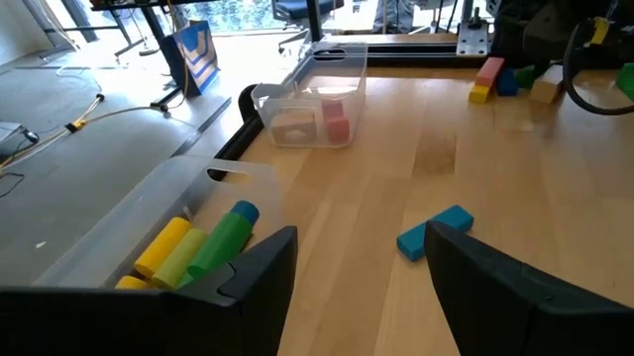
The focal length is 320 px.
Q1. What is the Euclidean distance between the blue block at (415, 240) and point (381, 311)?
A1. Approx. 7.3 cm

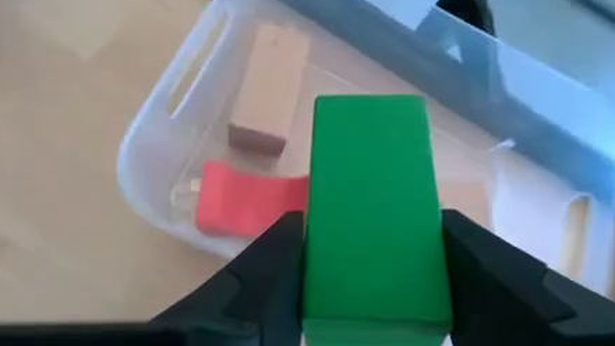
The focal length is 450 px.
Q2. What is the Euclidean distance between point (274, 42) and the green block at (370, 222)?
A2. Approx. 16.2 cm

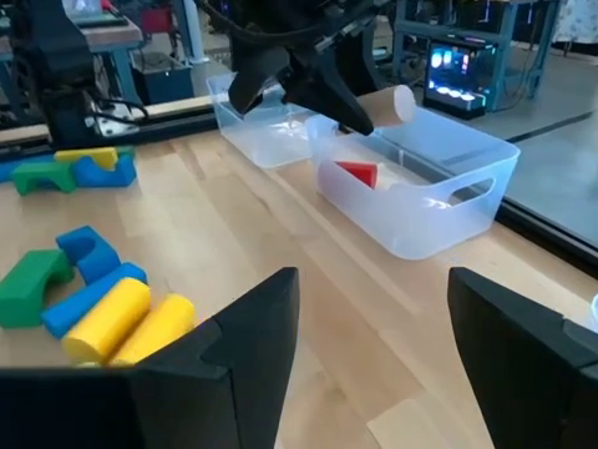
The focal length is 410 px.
Q3. What is the Euclidean distance between point (308, 154) and point (185, 21)?
A3. Approx. 433.9 cm

